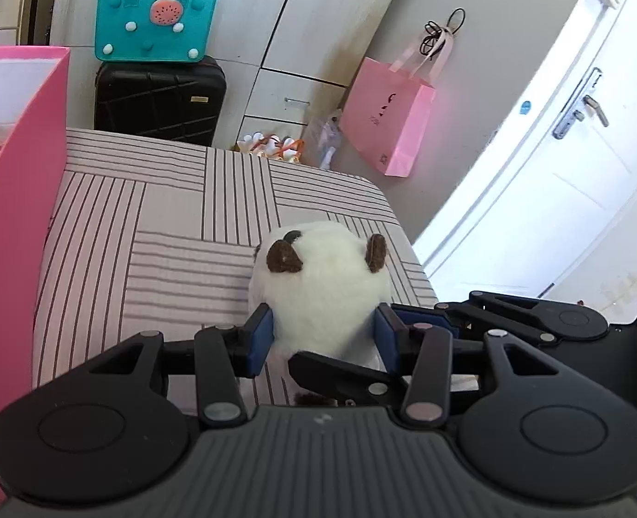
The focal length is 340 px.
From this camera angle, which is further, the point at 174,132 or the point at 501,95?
the point at 174,132

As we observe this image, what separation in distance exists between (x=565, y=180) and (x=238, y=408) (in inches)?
41.09

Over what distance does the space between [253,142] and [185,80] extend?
0.464 metres

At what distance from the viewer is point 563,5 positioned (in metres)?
0.416

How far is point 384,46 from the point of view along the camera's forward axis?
971 mm

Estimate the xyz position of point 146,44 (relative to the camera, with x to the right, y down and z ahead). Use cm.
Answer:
(-42.0, -50.5, 63.4)

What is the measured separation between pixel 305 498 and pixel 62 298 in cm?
21.5

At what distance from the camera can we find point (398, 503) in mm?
39

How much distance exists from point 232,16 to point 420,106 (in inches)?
23.80

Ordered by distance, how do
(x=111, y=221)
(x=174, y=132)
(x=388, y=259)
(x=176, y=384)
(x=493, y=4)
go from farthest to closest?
(x=174, y=132) > (x=493, y=4) > (x=388, y=259) > (x=111, y=221) > (x=176, y=384)

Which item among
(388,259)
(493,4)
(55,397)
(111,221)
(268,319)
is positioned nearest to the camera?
(55,397)

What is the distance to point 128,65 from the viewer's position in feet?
2.128

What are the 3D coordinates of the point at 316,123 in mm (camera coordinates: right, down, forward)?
(-8, -483, 1164)

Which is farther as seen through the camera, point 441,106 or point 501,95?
point 441,106

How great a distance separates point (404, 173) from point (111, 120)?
0.779 metres

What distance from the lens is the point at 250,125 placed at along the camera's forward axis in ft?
3.733

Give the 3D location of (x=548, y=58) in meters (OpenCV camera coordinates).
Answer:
(0.469, -0.394, 0.491)

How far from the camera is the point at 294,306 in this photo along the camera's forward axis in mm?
148

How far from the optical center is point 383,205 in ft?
1.345

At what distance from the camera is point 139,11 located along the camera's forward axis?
555mm

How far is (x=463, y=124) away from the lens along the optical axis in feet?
2.319

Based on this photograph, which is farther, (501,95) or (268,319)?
(501,95)

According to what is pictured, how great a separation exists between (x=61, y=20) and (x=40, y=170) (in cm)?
90.2
